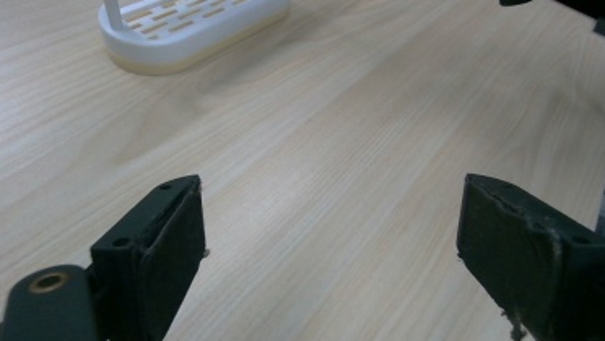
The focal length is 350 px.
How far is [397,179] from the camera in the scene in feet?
0.73

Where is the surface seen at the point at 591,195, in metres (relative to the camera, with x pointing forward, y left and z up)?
(0.246, -0.204, -0.018)

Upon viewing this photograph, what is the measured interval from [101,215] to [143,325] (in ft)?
0.42

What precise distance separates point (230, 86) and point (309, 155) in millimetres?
77

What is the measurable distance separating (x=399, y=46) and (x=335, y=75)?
0.272 feet

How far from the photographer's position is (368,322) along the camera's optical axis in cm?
16.7

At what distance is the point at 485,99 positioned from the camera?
11.47 inches

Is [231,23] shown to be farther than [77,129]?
Yes

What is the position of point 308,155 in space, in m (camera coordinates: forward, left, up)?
(0.222, -0.004, 0.010)

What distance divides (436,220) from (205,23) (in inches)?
7.84

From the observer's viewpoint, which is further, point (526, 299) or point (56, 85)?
point (56, 85)

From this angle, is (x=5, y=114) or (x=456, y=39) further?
(x=456, y=39)

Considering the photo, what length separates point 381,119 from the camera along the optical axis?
0.25 metres

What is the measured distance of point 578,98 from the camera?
318 mm

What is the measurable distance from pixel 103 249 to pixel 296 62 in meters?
0.23

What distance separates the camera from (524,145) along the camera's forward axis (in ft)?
0.87

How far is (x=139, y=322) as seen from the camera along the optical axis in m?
0.07

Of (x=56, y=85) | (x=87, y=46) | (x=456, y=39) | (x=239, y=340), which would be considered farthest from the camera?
(x=456, y=39)

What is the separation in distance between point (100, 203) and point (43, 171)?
37mm

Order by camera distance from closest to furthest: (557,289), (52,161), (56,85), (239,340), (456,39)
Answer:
1. (557,289)
2. (239,340)
3. (52,161)
4. (56,85)
5. (456,39)

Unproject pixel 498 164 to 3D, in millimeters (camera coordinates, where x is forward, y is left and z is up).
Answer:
(248, -139, 4)

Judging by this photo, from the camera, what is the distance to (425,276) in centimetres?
18.7

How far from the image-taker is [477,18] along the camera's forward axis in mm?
375
